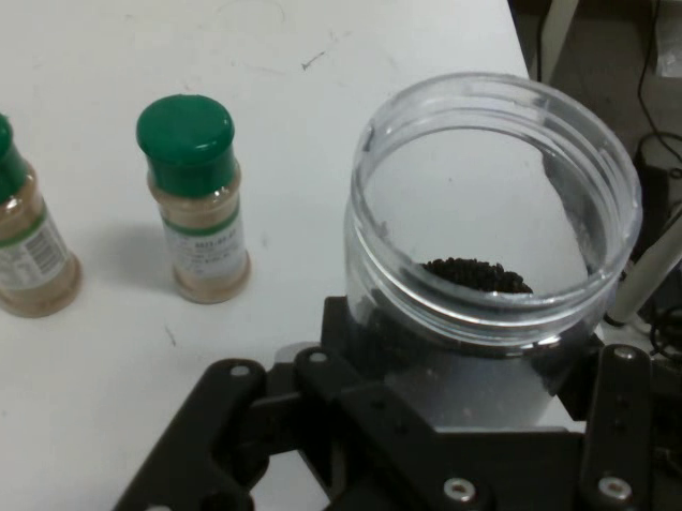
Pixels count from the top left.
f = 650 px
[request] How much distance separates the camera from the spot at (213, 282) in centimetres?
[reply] 30.3
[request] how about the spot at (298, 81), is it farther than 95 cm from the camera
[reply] No.
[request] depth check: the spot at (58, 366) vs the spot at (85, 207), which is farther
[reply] spot at (85, 207)
